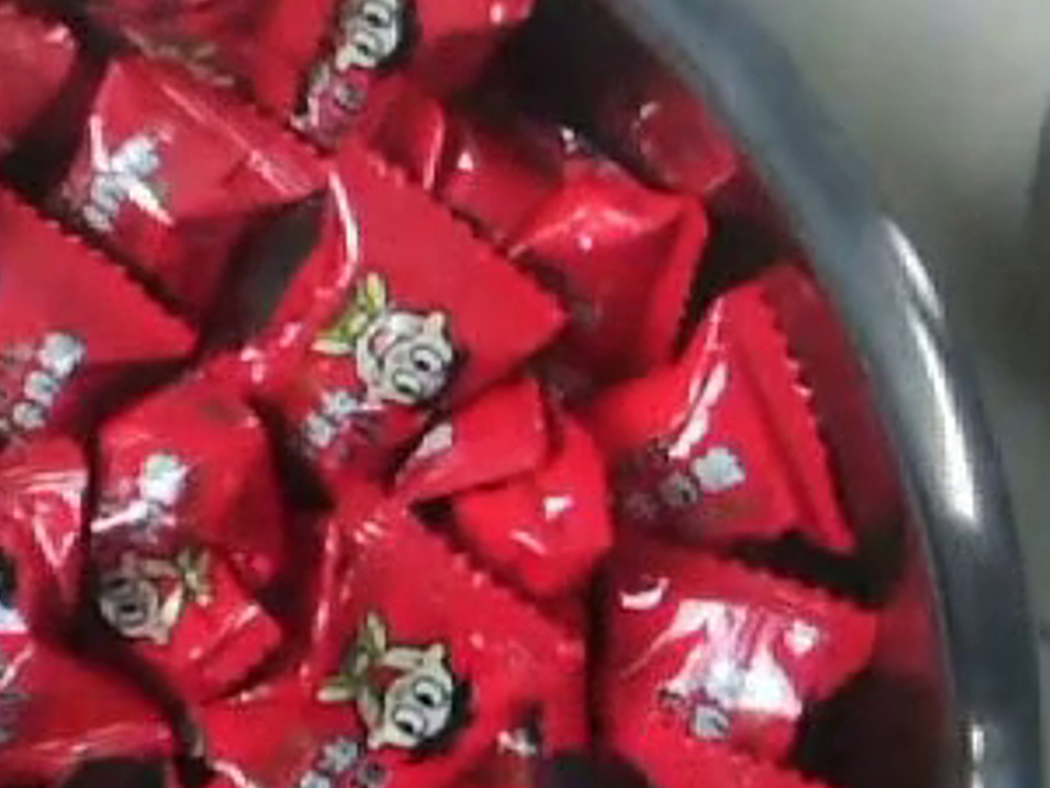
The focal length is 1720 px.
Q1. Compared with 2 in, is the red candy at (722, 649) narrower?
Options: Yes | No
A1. Yes

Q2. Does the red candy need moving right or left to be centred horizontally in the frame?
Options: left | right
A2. left

